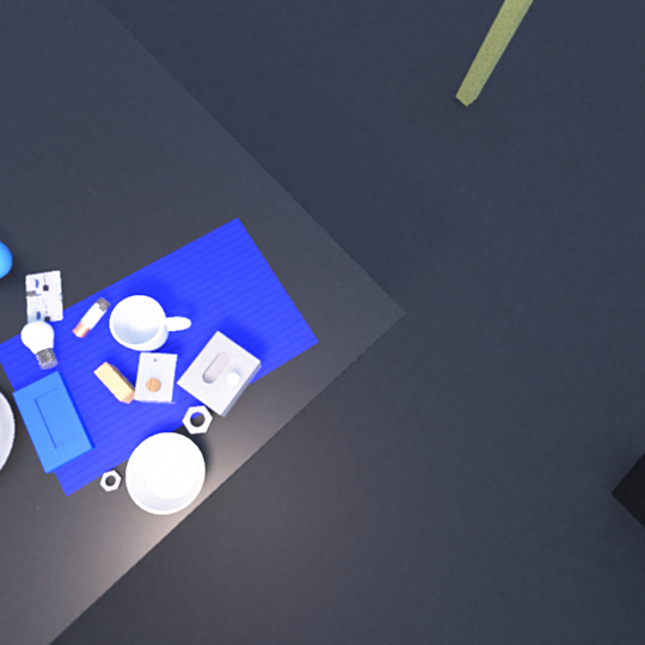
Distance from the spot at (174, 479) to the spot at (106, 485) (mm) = 98
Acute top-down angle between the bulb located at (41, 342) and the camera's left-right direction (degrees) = 62
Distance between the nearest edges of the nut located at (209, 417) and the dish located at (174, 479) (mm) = 14
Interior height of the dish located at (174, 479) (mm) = 38
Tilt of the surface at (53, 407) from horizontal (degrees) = 0
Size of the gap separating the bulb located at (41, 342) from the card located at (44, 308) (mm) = 12
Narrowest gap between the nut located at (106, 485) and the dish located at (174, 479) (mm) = 25
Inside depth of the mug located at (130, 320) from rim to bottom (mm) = 58
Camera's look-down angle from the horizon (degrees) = 74
